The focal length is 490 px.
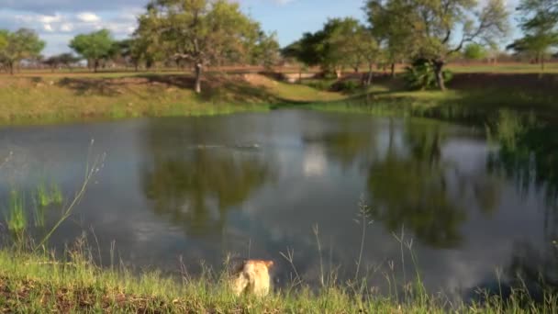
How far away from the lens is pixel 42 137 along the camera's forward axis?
784 inches

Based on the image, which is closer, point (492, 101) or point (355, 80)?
point (492, 101)

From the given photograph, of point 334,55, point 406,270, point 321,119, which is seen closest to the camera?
point 406,270

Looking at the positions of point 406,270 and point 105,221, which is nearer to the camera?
point 406,270

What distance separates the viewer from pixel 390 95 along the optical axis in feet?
114

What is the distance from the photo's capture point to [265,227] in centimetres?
926

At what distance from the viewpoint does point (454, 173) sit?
1394 centimetres

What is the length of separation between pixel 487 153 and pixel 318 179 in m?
6.82

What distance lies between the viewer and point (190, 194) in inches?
461

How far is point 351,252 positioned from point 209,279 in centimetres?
260

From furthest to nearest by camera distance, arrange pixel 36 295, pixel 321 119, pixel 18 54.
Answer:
1. pixel 18 54
2. pixel 321 119
3. pixel 36 295

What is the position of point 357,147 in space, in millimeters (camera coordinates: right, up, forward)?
(2954, 363, 18469)

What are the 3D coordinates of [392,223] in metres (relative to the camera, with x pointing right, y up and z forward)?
(2.19, -1.29, 9.48)

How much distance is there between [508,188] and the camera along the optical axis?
12.0 meters

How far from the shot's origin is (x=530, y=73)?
30.9m

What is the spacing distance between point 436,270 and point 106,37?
79.4 m

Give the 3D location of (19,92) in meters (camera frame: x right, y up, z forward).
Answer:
(-15.47, 3.86, 29.27)

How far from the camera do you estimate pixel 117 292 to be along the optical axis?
4.67m

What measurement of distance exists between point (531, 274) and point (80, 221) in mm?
7836

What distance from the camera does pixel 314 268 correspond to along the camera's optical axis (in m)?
7.32

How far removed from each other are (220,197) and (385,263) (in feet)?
16.4

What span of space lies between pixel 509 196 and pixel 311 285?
6.76m

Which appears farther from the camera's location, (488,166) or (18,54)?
(18,54)
